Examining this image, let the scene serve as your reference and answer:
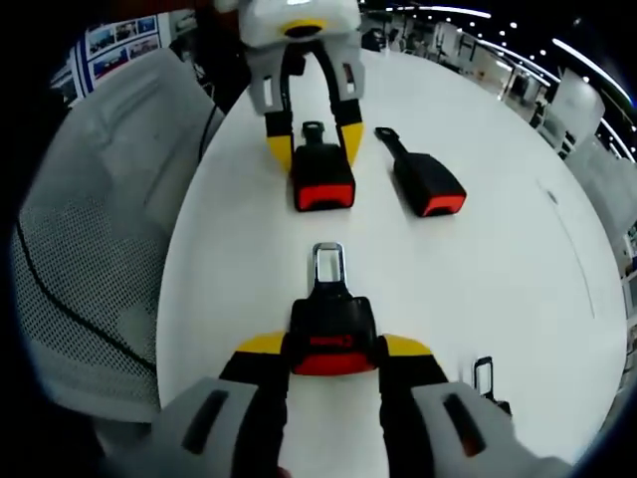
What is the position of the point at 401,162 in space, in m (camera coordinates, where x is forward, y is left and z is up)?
(0.185, -0.074, 0.079)

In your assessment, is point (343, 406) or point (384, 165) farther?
point (384, 165)

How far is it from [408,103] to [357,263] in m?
0.372

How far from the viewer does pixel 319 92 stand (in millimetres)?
333

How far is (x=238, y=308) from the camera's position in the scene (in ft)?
0.441

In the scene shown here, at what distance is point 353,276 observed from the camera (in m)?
0.149

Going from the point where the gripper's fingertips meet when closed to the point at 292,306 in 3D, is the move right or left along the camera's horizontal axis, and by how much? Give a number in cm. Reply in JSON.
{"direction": "left", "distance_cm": 2.5}

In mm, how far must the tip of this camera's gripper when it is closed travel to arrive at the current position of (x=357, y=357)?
27

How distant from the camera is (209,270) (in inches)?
5.81

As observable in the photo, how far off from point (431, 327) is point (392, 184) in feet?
0.448

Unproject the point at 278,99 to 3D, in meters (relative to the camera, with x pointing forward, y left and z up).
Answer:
(0.138, 0.038, 0.117)

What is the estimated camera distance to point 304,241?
0.532 ft

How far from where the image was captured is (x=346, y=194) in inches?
6.46

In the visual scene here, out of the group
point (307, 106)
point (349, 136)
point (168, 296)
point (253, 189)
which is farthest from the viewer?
point (307, 106)

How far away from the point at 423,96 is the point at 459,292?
0.472 metres

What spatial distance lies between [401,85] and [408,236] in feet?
1.592

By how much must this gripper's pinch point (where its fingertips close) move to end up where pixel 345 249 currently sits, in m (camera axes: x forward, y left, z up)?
(0.034, -0.011, 0.058)

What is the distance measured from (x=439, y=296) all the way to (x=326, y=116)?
10.89 inches

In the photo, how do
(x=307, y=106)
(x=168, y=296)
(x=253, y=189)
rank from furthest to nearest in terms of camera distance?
(x=307, y=106)
(x=253, y=189)
(x=168, y=296)

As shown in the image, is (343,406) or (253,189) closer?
(343,406)

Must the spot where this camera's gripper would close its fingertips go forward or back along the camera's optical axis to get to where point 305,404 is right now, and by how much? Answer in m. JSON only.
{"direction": "back", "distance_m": 0.022}

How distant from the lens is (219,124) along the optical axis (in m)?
0.286

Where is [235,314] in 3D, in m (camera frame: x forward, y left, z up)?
(0.132, 0.063, -0.048)

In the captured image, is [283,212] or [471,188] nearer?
[283,212]

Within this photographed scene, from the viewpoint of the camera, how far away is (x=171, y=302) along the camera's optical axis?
0.132 m

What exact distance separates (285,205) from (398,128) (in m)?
0.210

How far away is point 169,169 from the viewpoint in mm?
193
